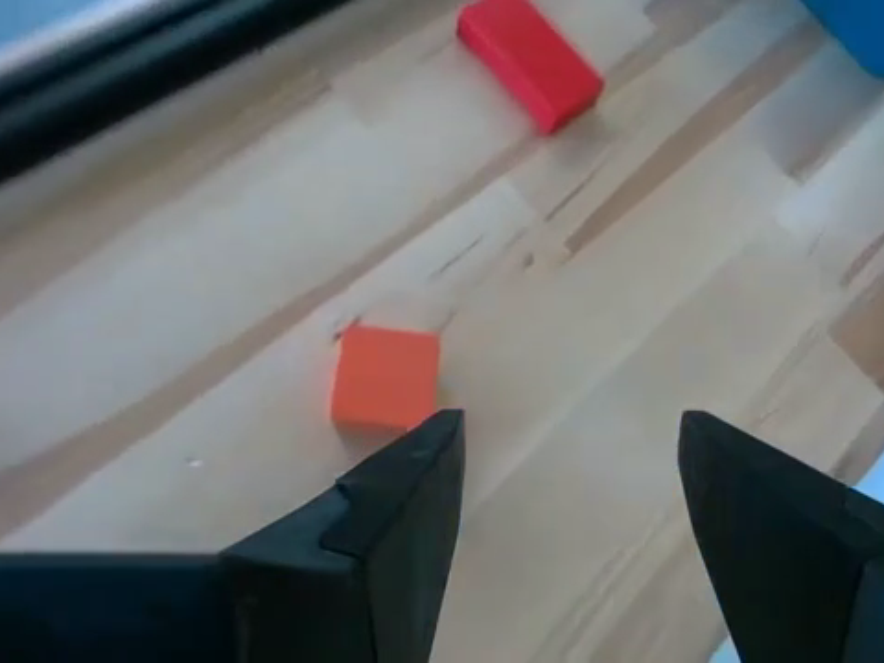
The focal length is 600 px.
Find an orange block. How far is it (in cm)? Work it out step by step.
Position in the image: (387, 365)
Endpoints: (336, 375), (435, 383)
Apparent size = √((435 − 336)² + (383 − 375)²) = 99 px
Physical size ≈ 2.9 cm
Depth = focal length × physical size ÷ apparent size = 600 × 2.9 ÷ 99 = 17.6 cm
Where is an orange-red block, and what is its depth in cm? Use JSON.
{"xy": [538, 67], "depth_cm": 24.4}
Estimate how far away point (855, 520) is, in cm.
6.7
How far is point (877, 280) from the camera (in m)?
0.274
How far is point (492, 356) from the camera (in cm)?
22.2
